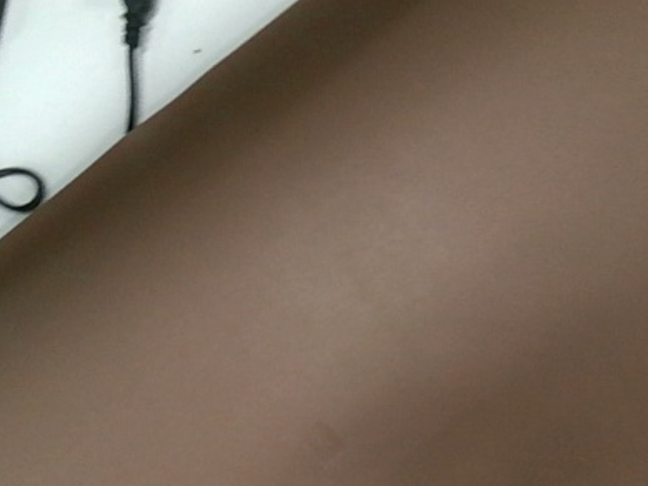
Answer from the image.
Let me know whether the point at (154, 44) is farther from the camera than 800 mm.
Nope

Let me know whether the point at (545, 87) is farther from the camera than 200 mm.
Yep

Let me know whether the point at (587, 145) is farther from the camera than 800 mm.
Nope

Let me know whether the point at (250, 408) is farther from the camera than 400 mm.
Yep

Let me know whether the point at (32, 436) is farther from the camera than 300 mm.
Yep

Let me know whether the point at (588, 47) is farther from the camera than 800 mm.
Nope

